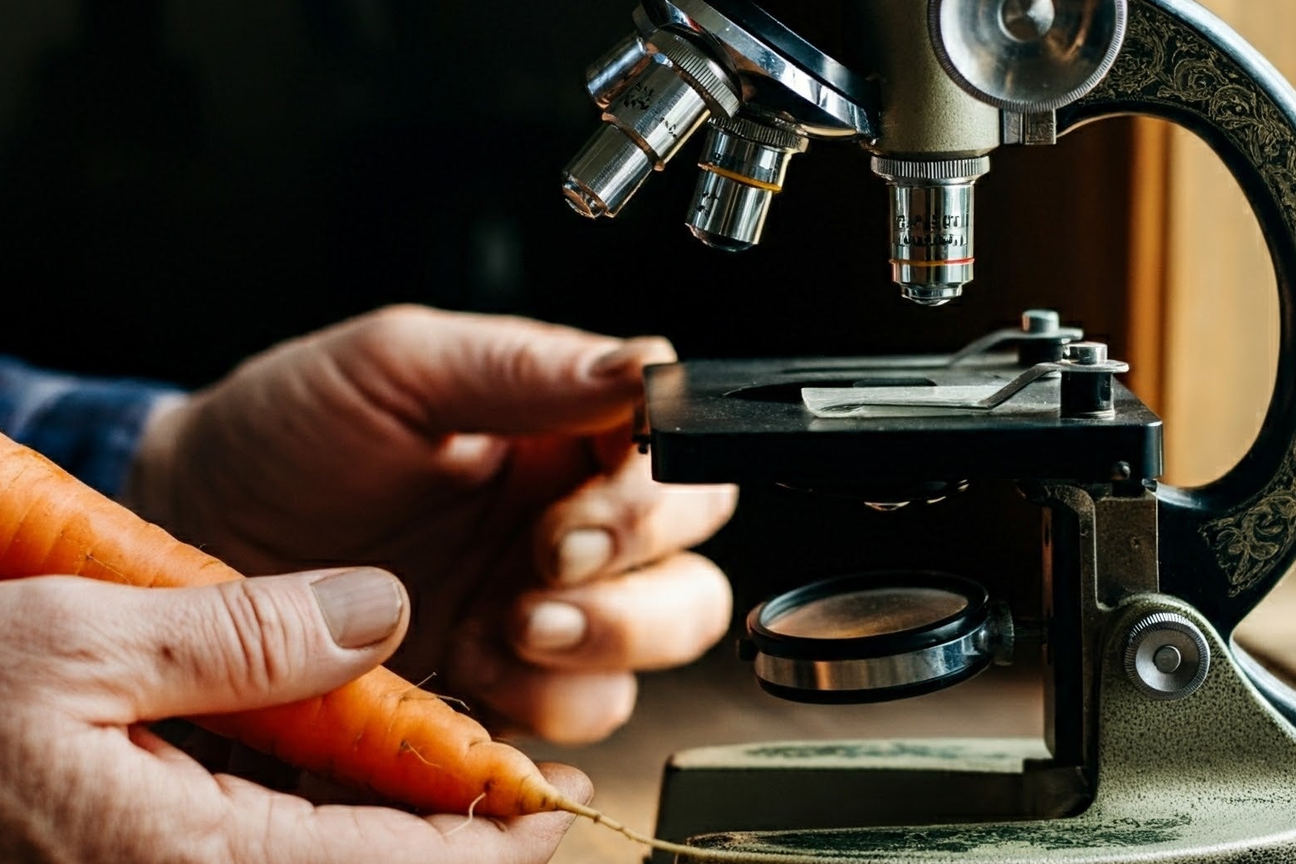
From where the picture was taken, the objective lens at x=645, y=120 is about 0.643 metres away.
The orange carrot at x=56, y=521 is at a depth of 0.675 metres.
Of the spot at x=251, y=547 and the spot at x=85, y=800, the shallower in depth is the spot at x=85, y=800.
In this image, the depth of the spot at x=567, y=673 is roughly 0.804 metres.
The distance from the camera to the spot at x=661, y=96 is 0.643 metres.
